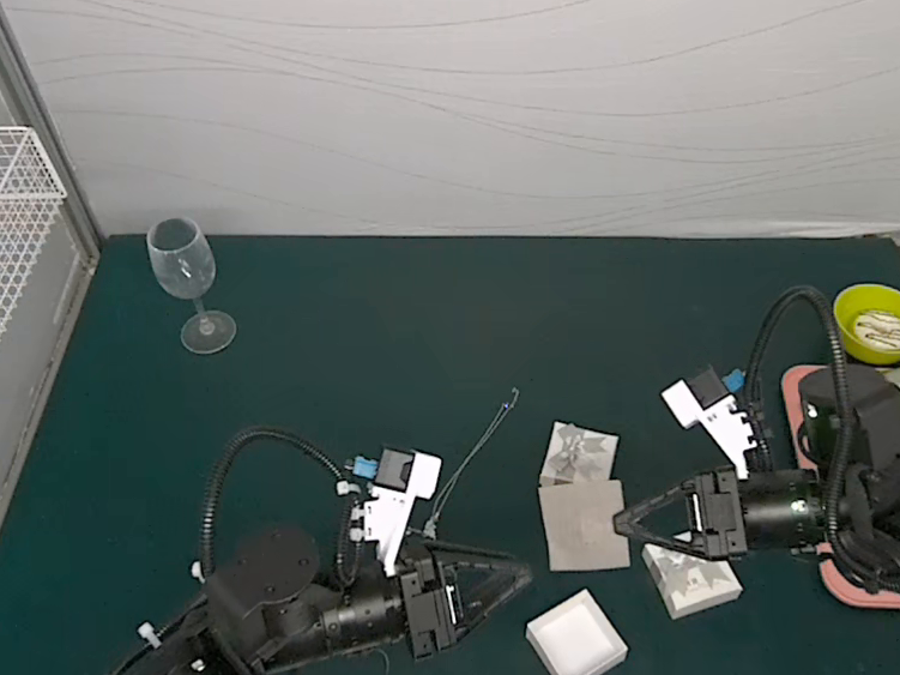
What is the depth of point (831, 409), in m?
0.60
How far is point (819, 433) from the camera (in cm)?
61.2
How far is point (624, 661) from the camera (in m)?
0.86
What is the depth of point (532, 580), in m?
0.66
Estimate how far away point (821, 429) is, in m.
0.61
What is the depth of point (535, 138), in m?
1.14
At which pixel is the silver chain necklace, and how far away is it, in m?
(463, 466), 1.012 m
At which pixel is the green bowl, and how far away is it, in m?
(876, 324), 1.108 m
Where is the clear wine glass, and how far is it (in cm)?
(180, 251), 98.8 cm
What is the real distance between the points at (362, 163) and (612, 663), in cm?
68.6
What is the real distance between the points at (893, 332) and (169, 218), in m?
0.89
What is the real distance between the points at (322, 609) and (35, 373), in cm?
74.0
